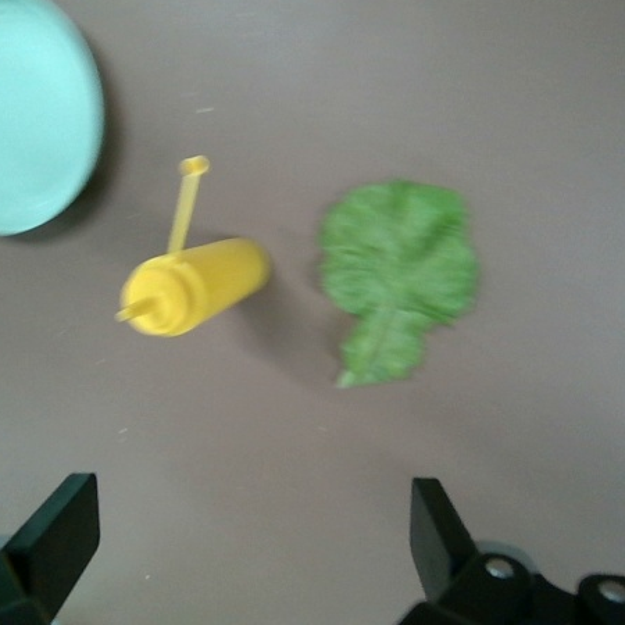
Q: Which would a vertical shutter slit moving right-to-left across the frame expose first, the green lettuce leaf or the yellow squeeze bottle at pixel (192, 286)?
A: The green lettuce leaf.
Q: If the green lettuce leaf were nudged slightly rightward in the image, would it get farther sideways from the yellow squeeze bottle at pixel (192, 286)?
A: Yes.
